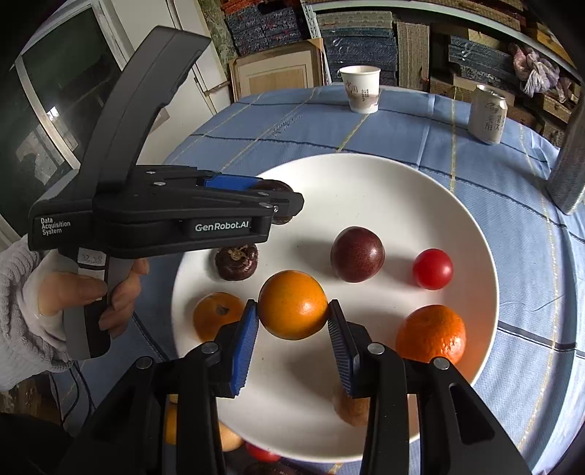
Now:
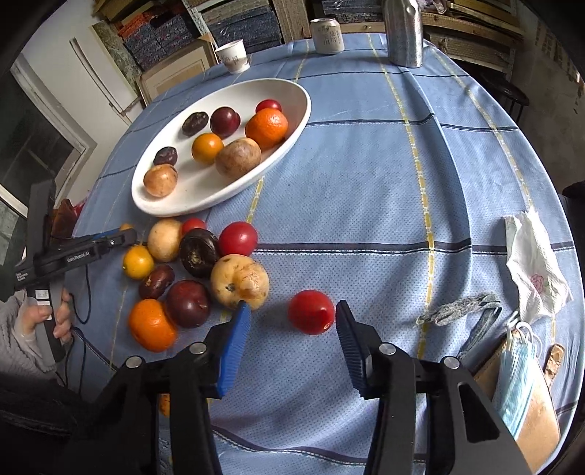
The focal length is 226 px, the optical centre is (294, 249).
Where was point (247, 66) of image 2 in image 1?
[375, 107]
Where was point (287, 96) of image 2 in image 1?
[462, 244]
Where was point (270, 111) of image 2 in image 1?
[456, 334]
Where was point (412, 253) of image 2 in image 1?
out of view
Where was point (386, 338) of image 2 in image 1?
out of view
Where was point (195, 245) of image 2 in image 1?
out of view
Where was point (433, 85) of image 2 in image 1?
[581, 262]
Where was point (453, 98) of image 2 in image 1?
out of view
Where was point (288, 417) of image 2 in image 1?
out of view
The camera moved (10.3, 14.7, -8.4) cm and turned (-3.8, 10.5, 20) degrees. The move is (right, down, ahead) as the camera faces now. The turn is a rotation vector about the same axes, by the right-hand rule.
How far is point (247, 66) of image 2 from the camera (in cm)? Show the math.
Same point in image 1: (375, 107)
Lens distortion: too large to triangulate
Depth ≈ 40.7 cm
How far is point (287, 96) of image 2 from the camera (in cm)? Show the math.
Same point in image 1: (462, 244)
Lens distortion: too large to triangulate
Depth ≈ 24.7 cm
